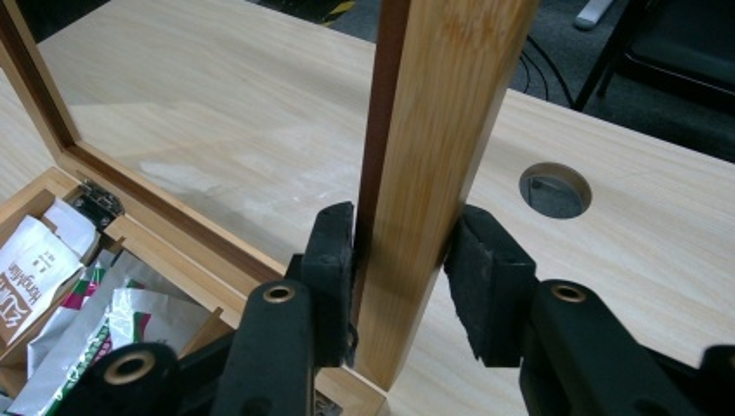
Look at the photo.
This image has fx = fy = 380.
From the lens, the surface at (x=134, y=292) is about 164 mm away.
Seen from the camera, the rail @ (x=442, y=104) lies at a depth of 63 mm.
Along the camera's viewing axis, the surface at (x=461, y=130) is 64 mm out.
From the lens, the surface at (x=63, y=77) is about 387 mm away.
